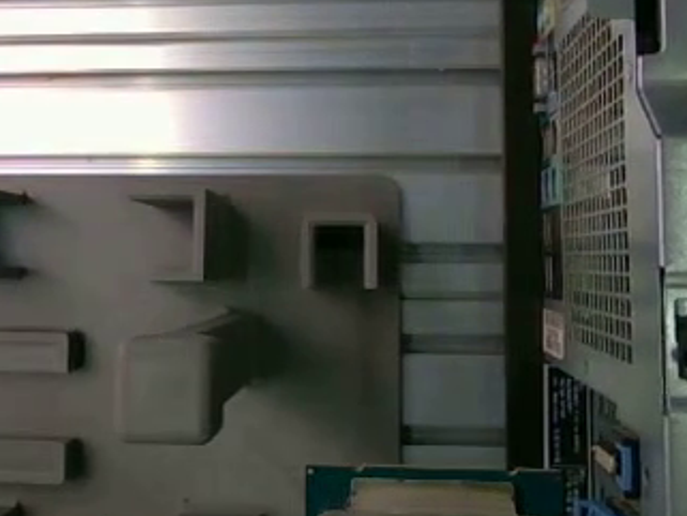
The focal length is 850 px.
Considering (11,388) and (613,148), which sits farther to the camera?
(11,388)

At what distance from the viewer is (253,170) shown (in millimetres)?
382

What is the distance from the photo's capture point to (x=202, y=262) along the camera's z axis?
1.101ft

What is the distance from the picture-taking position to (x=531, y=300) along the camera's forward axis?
357mm

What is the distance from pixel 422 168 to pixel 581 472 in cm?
14.1

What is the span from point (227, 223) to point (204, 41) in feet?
0.28

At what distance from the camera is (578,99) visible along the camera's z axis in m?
0.29

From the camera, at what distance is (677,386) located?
0.21 meters

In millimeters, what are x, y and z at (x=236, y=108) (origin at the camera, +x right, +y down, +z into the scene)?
(-49, -69, 382)

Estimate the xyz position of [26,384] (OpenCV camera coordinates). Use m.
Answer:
(-0.141, 0.056, 0.376)

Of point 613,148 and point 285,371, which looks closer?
point 613,148

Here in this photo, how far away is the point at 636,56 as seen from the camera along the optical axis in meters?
0.22

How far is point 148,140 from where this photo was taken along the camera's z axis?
0.38 metres

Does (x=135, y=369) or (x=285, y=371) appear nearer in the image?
(x=135, y=369)

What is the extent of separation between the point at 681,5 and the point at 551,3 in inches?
4.60

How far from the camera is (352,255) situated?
14.53 inches

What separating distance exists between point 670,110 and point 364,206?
0.577 feet
